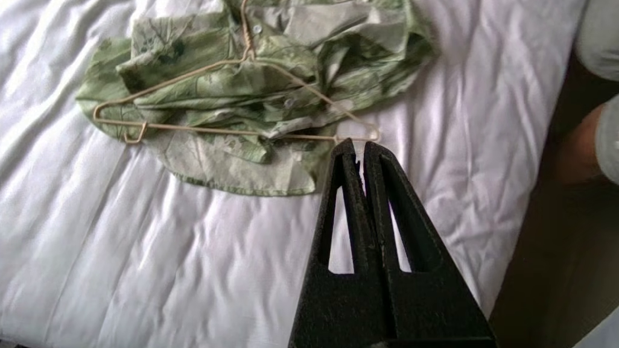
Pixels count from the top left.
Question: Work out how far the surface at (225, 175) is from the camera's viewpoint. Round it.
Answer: 57 cm

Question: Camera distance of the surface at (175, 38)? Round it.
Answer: 55 cm

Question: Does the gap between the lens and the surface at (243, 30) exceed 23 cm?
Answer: Yes

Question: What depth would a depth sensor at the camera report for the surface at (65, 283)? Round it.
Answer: 53 cm

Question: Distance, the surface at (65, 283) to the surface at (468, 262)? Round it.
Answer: 58 cm

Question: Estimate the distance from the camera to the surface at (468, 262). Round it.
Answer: 61 cm

